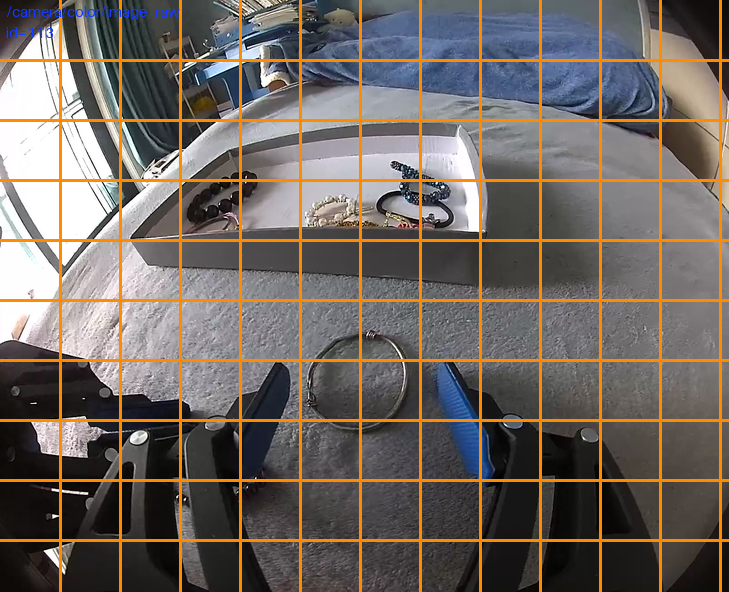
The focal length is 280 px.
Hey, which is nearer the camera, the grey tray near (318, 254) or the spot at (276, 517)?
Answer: spot at (276, 517)
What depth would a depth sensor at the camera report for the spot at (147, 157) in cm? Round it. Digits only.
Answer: 128
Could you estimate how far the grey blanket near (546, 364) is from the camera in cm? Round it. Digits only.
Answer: 11
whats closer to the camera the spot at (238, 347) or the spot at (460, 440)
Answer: spot at (460, 440)
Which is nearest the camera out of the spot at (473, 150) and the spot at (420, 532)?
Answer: spot at (420, 532)
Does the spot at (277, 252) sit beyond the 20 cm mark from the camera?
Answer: nope
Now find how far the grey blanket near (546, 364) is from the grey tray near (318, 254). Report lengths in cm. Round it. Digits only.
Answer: 14
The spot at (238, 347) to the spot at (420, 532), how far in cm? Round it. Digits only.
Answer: 13
